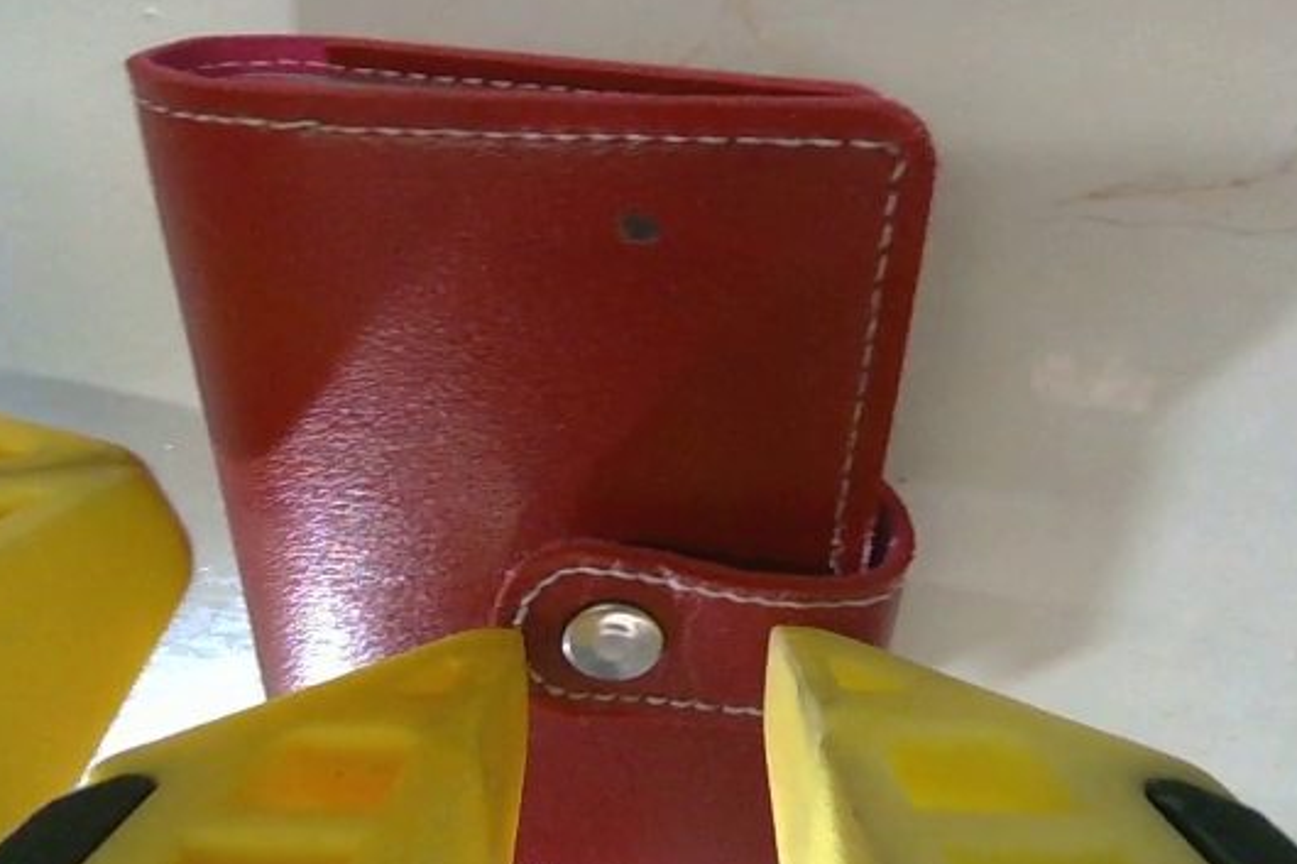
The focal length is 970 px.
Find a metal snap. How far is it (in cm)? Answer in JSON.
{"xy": [613, 644], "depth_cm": 9.5}
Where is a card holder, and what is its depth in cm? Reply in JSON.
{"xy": [542, 409], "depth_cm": 8.9}
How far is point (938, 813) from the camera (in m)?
0.06
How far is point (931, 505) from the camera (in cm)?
10.9
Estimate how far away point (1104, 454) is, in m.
0.10
